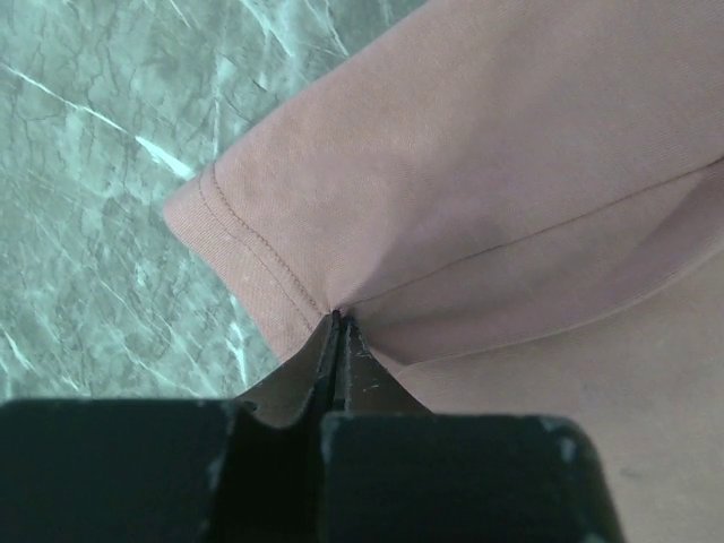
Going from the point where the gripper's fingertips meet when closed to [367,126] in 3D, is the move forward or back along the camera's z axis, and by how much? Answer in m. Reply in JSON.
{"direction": "back", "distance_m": 0.018}

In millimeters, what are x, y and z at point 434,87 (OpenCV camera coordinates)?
(21, -52, 123)

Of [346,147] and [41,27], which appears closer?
[346,147]

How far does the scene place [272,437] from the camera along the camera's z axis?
0.042 meters

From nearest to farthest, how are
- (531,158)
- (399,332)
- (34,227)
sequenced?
(531,158)
(399,332)
(34,227)

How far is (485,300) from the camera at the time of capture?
13.6 cm

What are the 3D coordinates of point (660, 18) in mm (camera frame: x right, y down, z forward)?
(72, -61, 105)

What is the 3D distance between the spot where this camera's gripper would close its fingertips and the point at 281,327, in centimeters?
2.6

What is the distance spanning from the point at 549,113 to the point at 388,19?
0.173 feet

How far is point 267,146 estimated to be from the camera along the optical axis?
0.143 m

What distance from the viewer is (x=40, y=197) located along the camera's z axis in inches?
7.32

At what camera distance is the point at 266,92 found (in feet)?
0.469

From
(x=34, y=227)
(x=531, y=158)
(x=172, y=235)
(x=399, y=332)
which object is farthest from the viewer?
(x=34, y=227)

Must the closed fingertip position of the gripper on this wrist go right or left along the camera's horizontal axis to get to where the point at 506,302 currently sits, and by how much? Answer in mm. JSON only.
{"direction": "right", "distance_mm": 50}

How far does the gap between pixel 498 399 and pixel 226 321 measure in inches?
4.14

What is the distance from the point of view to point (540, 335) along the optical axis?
135 millimetres

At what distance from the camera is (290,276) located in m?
0.154

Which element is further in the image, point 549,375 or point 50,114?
point 50,114

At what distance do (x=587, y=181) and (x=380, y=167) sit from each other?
0.058 m

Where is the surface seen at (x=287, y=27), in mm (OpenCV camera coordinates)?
(-22, -76, 135)

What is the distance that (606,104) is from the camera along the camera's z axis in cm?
11.3

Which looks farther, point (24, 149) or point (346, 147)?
point (24, 149)

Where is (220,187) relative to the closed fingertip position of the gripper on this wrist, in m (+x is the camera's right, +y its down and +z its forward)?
(-0.042, -0.048, 0.002)

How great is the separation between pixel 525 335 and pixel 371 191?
0.065m

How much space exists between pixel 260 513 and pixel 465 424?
1.06 inches

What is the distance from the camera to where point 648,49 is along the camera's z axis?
10.7 centimetres
